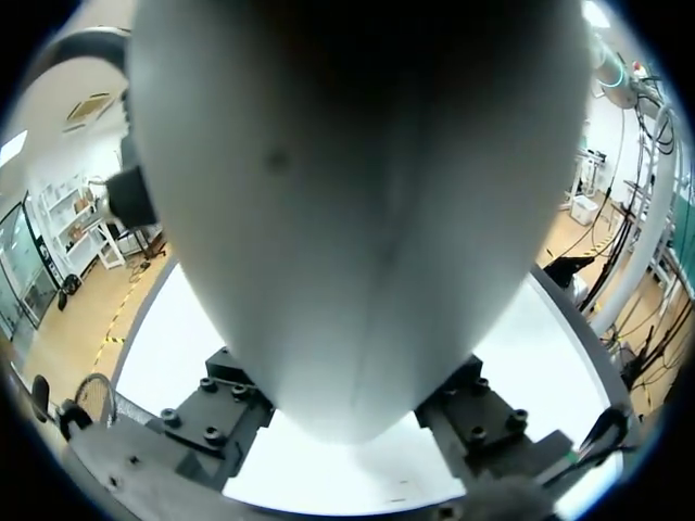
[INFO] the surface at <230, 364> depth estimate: 2.6 inches.
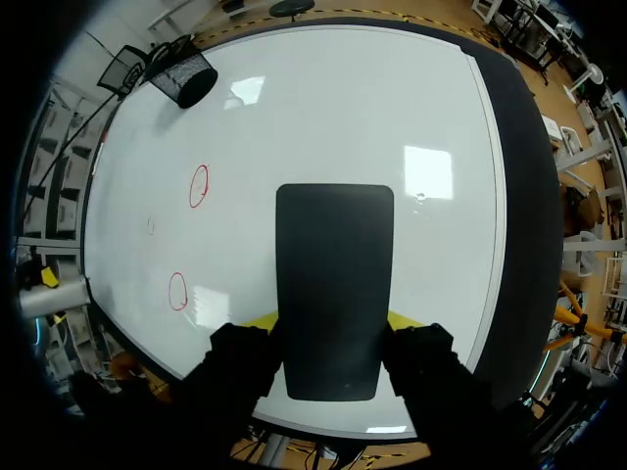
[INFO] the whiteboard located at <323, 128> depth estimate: 7.5 inches.
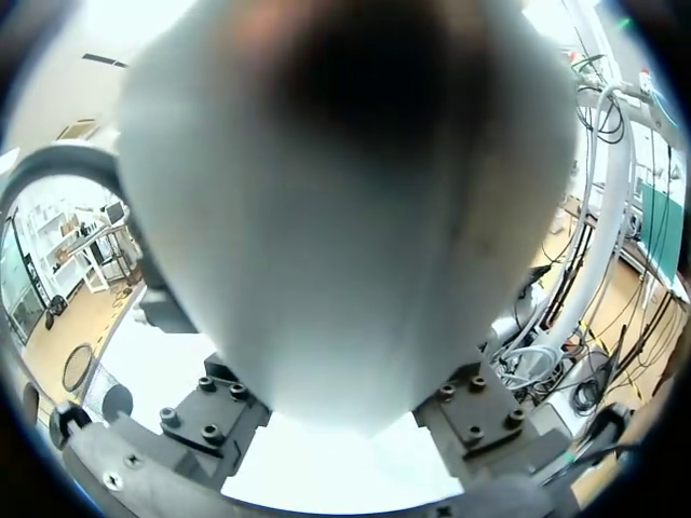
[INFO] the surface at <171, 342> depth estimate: 10.8 inches.
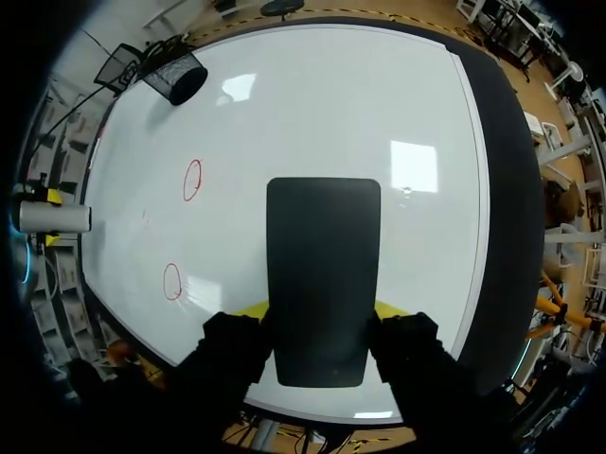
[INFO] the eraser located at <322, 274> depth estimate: 3.2 inches.
